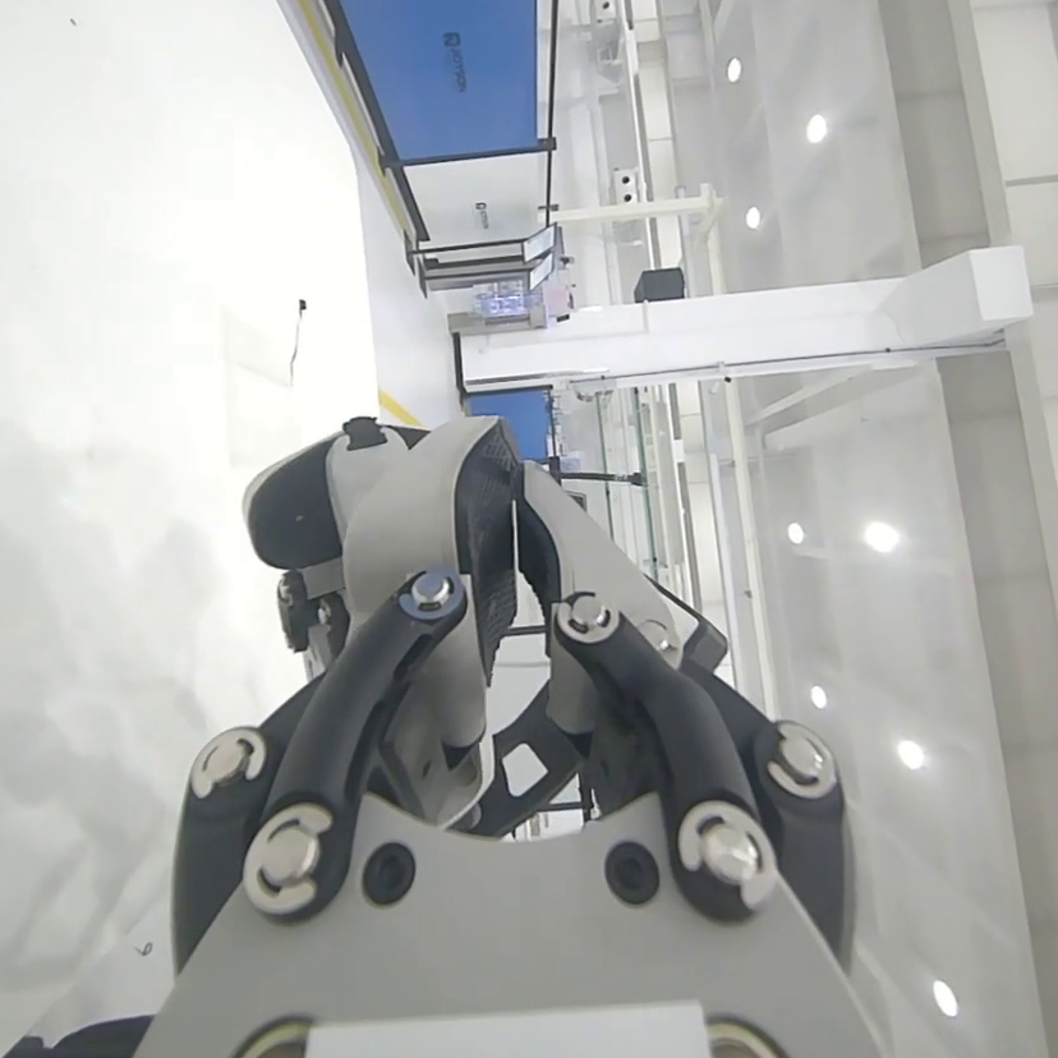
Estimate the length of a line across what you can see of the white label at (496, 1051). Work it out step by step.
Actual size ≈ 3.3 cm
Endpoints: (307, 1051), (708, 1051)
Apparent size = 708 - 307 = 401 px
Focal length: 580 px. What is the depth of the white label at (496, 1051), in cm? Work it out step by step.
Distance = focal length · actual size / apparent size = 580 · 3.3 / 401 = 4.8 cm
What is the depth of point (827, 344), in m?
3.19
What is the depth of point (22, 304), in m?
0.20
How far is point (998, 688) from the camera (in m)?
2.86
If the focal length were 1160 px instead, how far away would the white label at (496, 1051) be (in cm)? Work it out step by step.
Distance = focal length · actual size / apparent size = 1160 · 3.3 / 401 = 9.5 cm
